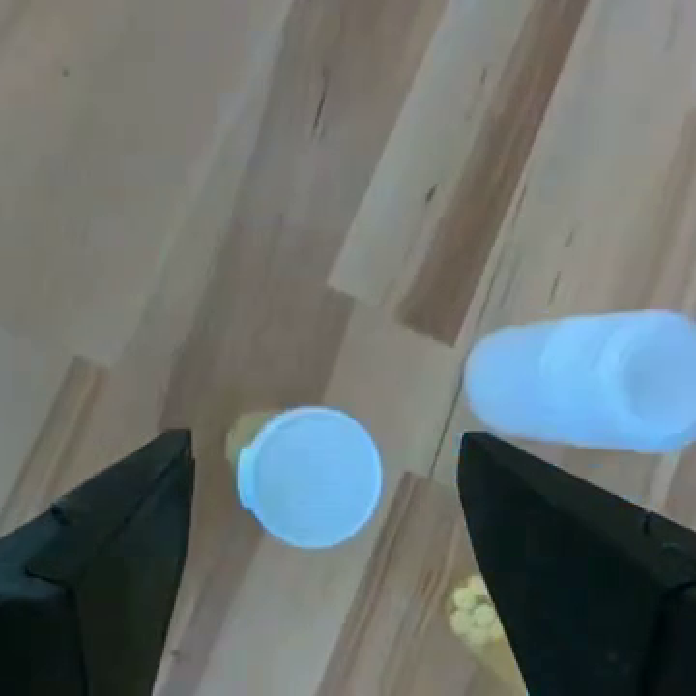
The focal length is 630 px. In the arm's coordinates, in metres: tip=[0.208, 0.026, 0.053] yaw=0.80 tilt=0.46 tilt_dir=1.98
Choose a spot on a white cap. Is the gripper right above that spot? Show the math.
White cap: at (310, 461)
Going straight down, the gripper lands at: (333, 460)
Offset right in the image ≈ -0.004 m
Offset up in the image ≈ 0.000 m
Image right, in the arm's axes = (cos(yaw), sin(yaw)) = (cos(0.80), sin(0.80)) = (0.697, 0.717)
Image up, in the arm's axes = (-sin(yaw), cos(yaw)) = (-0.717, 0.697)
Move = offset right * image right + offset up * image up = -0.004 * (0.697, 0.717) + 0.000 * (-0.717, 0.697) = (-0.003, -0.003) m
Goal = tip + move = (0.208, 0.026) + (-0.003, -0.003) = (0.205, 0.023) m
Distance to move = sqrt((-0.003)^2 + (-0.003)^2) = 0.004 m
Lined up (within 0.02 m)? 0.004 < 0.02, so yes
